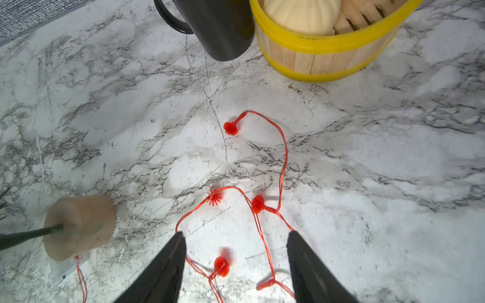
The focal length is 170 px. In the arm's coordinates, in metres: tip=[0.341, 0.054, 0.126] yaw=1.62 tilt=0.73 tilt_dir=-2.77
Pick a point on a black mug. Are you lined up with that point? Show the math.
Black mug: pixel (219, 20)
Going straight down, the gripper lands at: (263, 214)
Offset right in the picture ≈ -0.033 m
Offset up in the picture ≈ 0.196 m
Picture right, in the arm's axes = (cos(yaw), sin(yaw)) = (cos(1.62), sin(1.62)) = (-0.049, 0.999)
Picture up, in the arm's axes = (-sin(yaw), cos(yaw)) = (-0.999, -0.049)
Move = offset right × picture right + offset up × picture up = -0.033 × (-0.049, 0.999) + 0.196 × (-0.999, -0.049) = (-0.194, -0.043) m
Goal = tip + move = (0.341, 0.054) + (-0.194, -0.043) = (0.147, 0.011) m
Length of the move = √((-0.194)² + (-0.043)²) = 0.199 m
Lined up (within 0.02 m)? 0.199 ≥ 0.02, so no
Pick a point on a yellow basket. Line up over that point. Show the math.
Yellow basket: pixel (307, 58)
Going straight down, the gripper lands at: (263, 214)
Offset right in the picture ≈ 0.055 m
Offset up in the picture ≈ 0.148 m
Picture right, in the arm's axes = (cos(yaw), sin(yaw)) = (cos(1.62), sin(1.62)) = (-0.049, 0.999)
Picture up, in the arm's axes = (-sin(yaw), cos(yaw)) = (-0.999, -0.049)
Move = offset right × picture right + offset up × picture up = 0.055 × (-0.049, 0.999) + 0.148 × (-0.999, -0.049) = (-0.151, 0.048) m
Goal = tip + move = (0.341, 0.054) + (-0.151, 0.048) = (0.190, 0.102) m
Length of the move = √((-0.151)² + 0.048²) = 0.158 m
Already lined up (within 0.02 m)? 0.158 ≥ 0.02, so no
